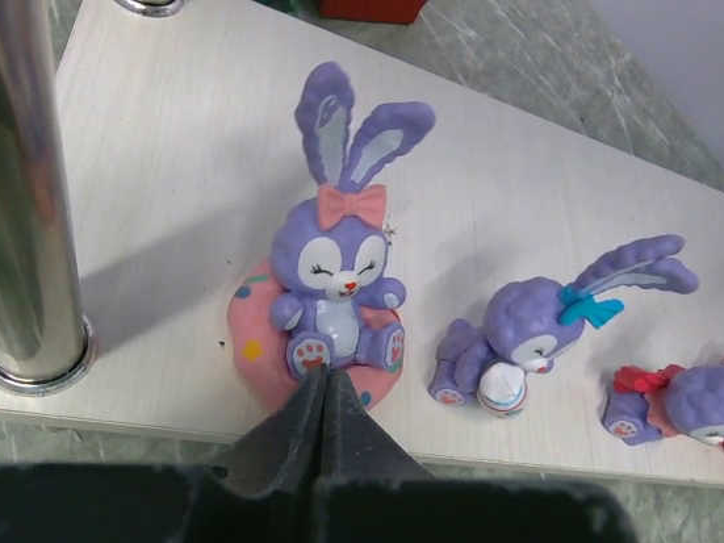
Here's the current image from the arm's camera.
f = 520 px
I need to center on the metal post near (1, 239). Shift left or right? Reply in plain English.
The metal post near (1, 239) is positioned to the gripper's left.
Could you work out how far sideways the hand has to go to line up with the toy near (716, 404)? Reply in plain English.
Seen from the wrist camera, the toy near (716, 404) is offset from the fingertips by 144 millimeters right.
Going 10 millimeters along the direction the fingers point: short of the purple bunny near (329, 255) still?
Yes.
i need the depth for the toy near (716, 404)
Reply in plain English.
The range from the camera to the toy near (716, 404) is 191 millimeters.
